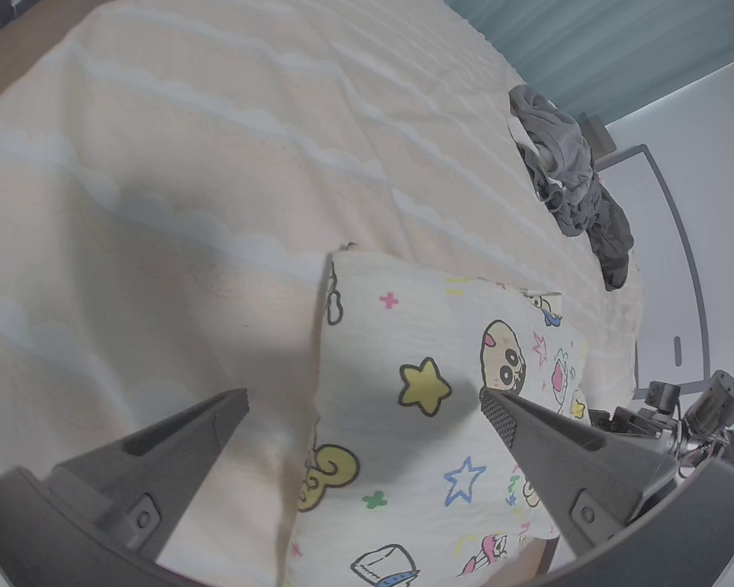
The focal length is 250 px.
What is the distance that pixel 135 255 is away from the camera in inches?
3.20

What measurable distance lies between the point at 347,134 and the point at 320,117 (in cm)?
2.2

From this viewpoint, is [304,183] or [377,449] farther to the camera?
[304,183]

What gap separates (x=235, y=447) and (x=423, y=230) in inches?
6.59

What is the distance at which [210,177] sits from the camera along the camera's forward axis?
0.339ft

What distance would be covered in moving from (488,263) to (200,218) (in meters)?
0.218

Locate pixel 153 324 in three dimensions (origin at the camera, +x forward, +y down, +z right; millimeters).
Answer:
(82, 14, -86)

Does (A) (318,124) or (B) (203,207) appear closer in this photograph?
(B) (203,207)

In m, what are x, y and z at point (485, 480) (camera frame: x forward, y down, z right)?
(0.103, 0.095, 0.059)

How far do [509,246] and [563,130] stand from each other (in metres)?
0.317

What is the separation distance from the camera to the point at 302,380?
0.110 metres

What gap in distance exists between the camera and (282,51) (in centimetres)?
13.6

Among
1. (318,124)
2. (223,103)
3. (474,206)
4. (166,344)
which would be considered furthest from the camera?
(474,206)

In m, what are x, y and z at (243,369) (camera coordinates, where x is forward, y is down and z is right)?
(0.099, 0.033, -0.052)

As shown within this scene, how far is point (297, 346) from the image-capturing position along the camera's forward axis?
0.369ft

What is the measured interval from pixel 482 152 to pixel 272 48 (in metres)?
0.253

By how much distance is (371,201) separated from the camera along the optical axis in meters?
0.151

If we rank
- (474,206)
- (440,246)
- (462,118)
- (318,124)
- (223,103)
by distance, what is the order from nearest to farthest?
(223,103)
(318,124)
(440,246)
(474,206)
(462,118)

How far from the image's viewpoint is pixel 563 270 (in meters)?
0.343

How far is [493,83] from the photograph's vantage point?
40.5 cm

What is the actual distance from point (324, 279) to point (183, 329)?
69 millimetres

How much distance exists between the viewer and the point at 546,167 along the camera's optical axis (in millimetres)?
348

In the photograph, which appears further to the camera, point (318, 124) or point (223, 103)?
point (318, 124)
